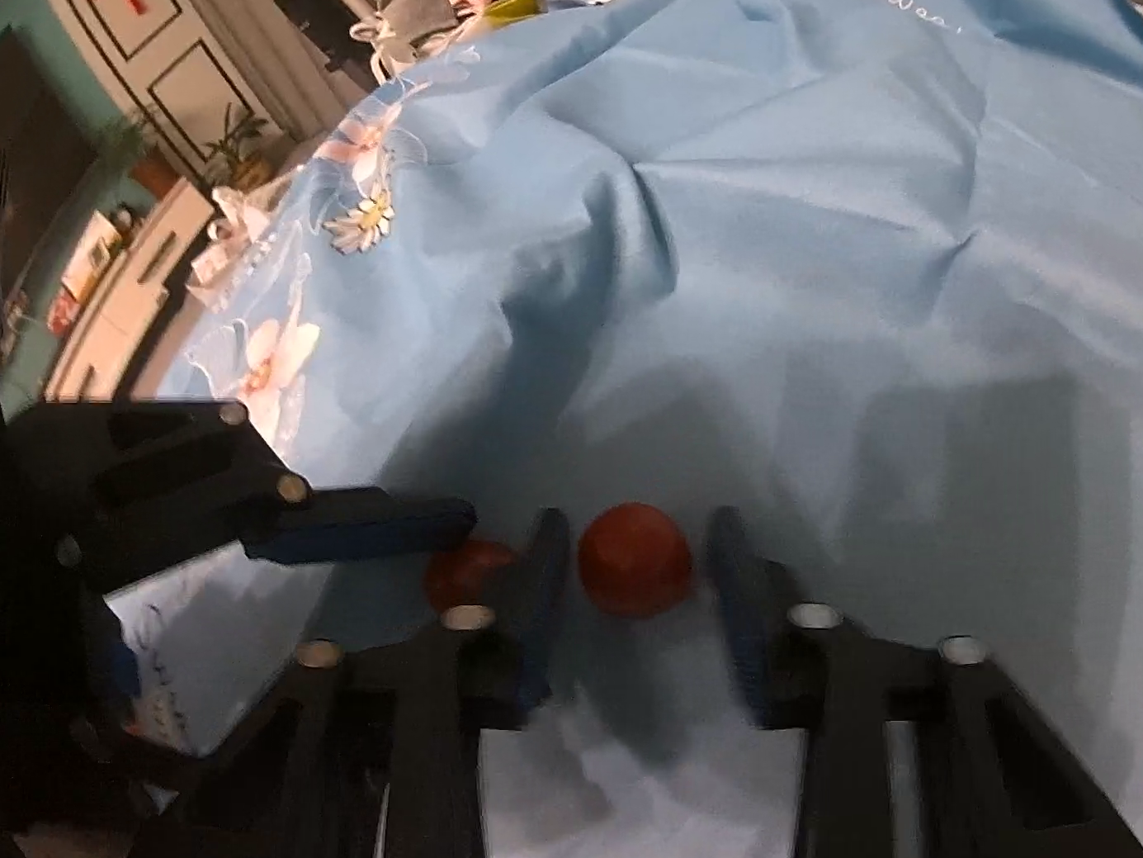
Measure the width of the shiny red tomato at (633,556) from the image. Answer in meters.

0.026 m

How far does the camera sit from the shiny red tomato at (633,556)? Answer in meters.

0.108 m

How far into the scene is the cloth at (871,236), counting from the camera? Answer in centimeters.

12.7 cm

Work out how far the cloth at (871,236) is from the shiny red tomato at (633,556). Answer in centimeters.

10.5 cm

